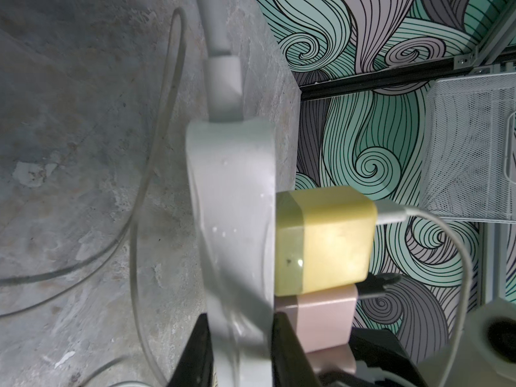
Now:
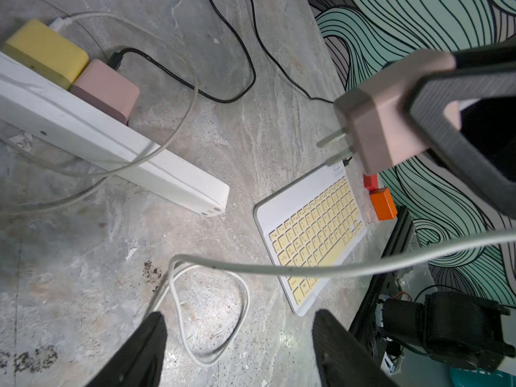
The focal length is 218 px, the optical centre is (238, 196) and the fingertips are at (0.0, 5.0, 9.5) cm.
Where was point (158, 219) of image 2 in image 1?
[117, 318]
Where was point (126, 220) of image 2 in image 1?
[85, 310]
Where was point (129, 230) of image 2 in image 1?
[81, 324]
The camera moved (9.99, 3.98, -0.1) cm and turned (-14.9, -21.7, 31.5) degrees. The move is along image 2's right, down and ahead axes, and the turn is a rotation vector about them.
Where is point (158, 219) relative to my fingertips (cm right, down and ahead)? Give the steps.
Same point in image 1: (117, 318)
Lens distortion: small
Corrected for the turn = (117, 318) rotated by (14.9, 21.7, -31.5) degrees = (265, 264)
Shift in x = 265 - 158 = 107 px
Pixels from centre = 265 - 238 = 27 px
Depth = (focal length * move right - pixels from centre * move ahead) / shift = (218 * 9.99 - 27 * (-0.1)) / 107 = (2177.82 - (-2.7)) / 107 = 2180.52 / 107 = 20.4 cm
Right of the camera: about -7.4 cm
Down from the camera: about 2.0 cm
From the fingertips = (right, down, depth) - fingertips = (-7.4, 2.0, 20.4) - (0.0, 5.0, 9.5) = (-7.4, -3.0, 10.9) cm
Would closing now pinch that exact spot? no
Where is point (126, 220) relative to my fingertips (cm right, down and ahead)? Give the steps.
Same point in image 1: (85, 310)
Lens distortion: small
Corrected for the turn = (85, 310) rotated by (14.9, 21.7, -31.5) degrees = (241, 267)
Shift in x = 241 - 126 = 115 px
Pixels from centre = 241 - 238 = 3 px
Depth = (focal length * move right - pixels from centre * move ahead) / shift = (218 * 9.99 - 3 * (-0.1)) / 115 = (2177.82 - (-0.3)) / 115 = 2178.12 / 115 = 18.9 cm
Right of the camera: about -9.6 cm
Down from the camera: about 1.9 cm
From the fingertips = (right, down, depth) - fingertips = (-9.6, 1.9, 18.9) - (0.0, 5.0, 9.5) = (-9.6, -3.1, 9.4) cm
Would closing now pinch that exact spot? no
